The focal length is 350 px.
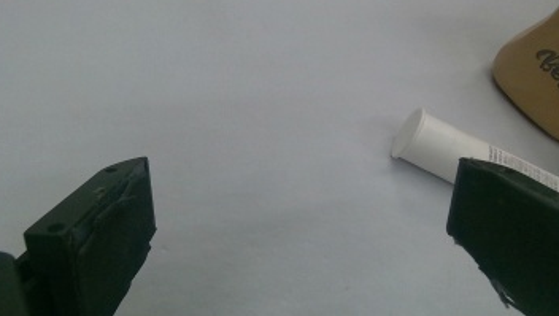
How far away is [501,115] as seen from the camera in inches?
8.55

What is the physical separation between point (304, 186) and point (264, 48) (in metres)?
0.094

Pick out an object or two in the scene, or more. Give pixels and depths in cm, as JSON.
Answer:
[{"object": "cup", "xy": [556, 77], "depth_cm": 19.5}, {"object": "tube", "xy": [442, 146], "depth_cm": 16.2}]

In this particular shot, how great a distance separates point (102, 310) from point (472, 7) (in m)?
0.329

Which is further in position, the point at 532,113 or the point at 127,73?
the point at 532,113

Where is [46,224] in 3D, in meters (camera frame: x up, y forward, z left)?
(-0.012, 0.059, 0.041)

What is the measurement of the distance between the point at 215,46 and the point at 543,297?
18.2 centimetres

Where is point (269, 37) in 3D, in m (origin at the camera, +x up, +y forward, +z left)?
(0.074, 0.213, 0.007)

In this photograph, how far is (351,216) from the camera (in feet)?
0.508

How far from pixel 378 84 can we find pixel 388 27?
0.204ft

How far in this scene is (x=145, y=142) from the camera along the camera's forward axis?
0.154 meters

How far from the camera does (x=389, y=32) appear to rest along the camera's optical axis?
243mm

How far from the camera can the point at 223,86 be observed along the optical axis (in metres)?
0.182

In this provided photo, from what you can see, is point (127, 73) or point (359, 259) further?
point (127, 73)

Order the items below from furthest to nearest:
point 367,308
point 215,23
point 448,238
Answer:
point 215,23 > point 448,238 > point 367,308

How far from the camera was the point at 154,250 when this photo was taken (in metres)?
0.129

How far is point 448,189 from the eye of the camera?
0.576 ft

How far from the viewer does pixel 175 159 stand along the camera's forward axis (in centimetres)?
15.2
